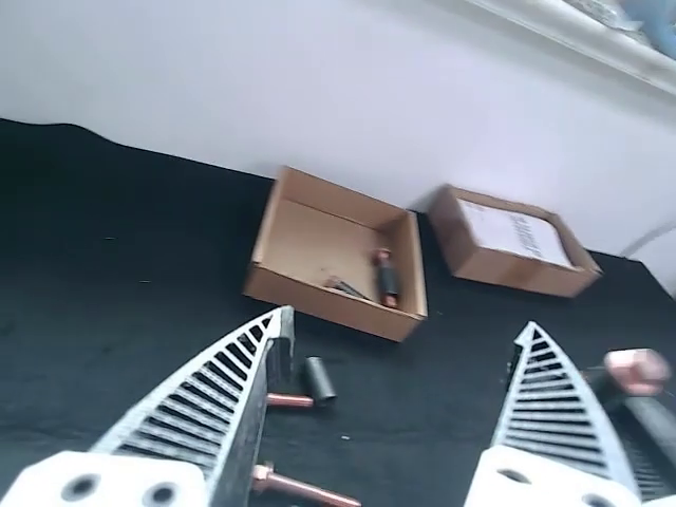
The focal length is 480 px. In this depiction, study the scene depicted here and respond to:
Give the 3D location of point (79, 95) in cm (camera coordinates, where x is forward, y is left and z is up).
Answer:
(47.6, 24.8, 15.1)

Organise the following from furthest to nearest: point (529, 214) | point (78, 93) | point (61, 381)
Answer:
point (529, 214), point (78, 93), point (61, 381)

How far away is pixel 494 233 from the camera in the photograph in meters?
0.60

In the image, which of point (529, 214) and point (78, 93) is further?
point (529, 214)

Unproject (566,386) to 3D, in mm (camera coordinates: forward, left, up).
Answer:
(96, -47, -28)

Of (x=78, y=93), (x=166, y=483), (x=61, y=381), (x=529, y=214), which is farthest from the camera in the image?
(x=529, y=214)

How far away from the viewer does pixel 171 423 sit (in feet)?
0.29

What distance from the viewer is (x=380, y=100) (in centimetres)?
53.1

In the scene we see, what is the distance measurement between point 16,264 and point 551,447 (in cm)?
39.3

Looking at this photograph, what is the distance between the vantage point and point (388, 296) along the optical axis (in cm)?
50.3

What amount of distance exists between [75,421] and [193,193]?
10.42 inches

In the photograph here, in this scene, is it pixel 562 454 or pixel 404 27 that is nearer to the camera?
pixel 562 454

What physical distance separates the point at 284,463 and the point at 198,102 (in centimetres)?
36.0

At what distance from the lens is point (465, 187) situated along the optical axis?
643 millimetres

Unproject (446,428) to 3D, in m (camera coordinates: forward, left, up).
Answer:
(0.416, -0.101, -0.156)

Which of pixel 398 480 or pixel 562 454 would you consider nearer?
pixel 562 454

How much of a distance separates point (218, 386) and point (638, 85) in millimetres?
641

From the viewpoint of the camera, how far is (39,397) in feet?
1.00

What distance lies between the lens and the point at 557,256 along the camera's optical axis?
0.64 m

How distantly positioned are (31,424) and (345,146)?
1.338ft

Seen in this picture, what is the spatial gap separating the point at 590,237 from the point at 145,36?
68.0 cm

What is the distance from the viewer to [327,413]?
14.91 inches

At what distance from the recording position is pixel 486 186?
64.8 cm
